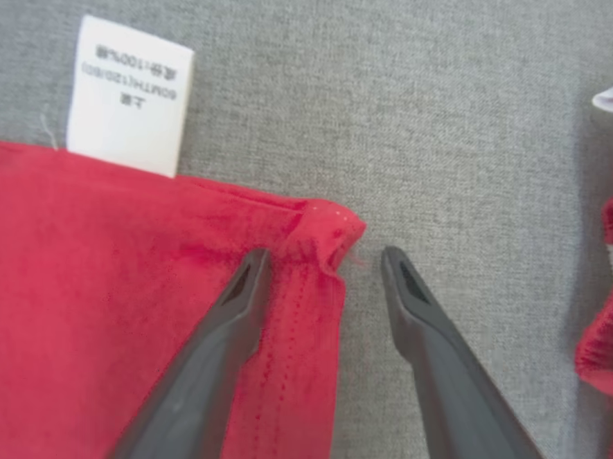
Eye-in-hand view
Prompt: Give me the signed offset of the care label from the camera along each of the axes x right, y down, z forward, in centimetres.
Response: (-5.4, -4.2, 8.8)

